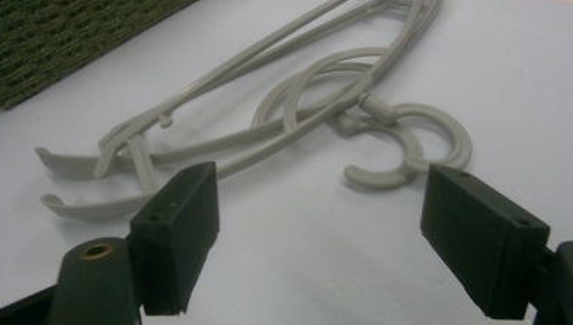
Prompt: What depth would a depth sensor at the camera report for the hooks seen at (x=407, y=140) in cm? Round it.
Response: Approx. 22 cm

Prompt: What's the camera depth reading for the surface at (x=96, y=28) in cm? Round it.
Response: Approx. 35 cm

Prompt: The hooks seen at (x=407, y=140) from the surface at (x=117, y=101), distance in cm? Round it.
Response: Approx. 27 cm

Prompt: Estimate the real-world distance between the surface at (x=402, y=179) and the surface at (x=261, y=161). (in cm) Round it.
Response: Approx. 10 cm

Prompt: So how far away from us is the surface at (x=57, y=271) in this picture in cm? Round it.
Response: Approx. 20 cm

